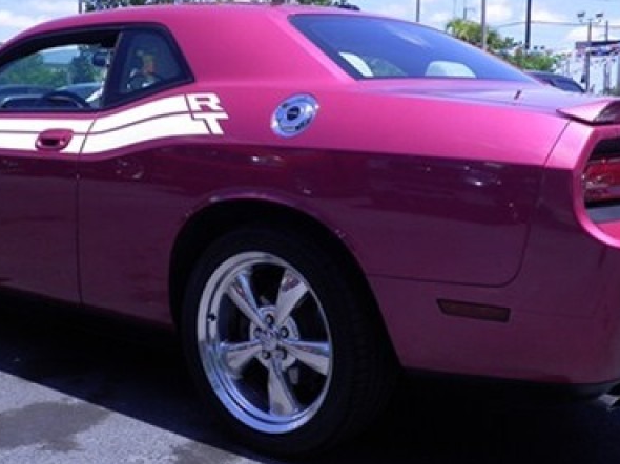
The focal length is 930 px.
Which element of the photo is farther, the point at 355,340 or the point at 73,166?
the point at 73,166

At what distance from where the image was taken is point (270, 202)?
9.96 ft

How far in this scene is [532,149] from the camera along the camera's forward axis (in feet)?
8.41

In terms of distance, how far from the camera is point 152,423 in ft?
11.7

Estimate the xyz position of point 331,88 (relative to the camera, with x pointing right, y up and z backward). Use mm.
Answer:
(72, 479, -3080)

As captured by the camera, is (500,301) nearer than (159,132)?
Yes

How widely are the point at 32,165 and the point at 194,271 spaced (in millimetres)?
962

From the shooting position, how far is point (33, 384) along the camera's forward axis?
157 inches

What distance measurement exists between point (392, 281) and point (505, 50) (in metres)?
61.6

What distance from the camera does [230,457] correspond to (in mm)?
3263

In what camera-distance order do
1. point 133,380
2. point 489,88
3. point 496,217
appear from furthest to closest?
point 133,380 > point 489,88 > point 496,217

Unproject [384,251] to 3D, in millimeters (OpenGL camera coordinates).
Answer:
(222, -57, -2803)

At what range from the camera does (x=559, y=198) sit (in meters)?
2.50

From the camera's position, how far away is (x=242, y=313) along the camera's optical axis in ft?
10.9

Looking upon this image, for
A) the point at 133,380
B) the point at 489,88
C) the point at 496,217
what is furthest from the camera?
the point at 133,380

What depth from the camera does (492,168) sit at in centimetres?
259

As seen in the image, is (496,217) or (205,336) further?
(205,336)

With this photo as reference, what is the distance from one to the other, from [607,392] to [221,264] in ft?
4.33

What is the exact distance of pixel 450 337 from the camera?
2.76 metres

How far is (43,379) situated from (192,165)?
4.63ft

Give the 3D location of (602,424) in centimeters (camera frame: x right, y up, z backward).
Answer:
(112, -74, -366)

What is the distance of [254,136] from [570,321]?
1.18 m

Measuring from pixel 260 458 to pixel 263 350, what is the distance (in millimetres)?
369
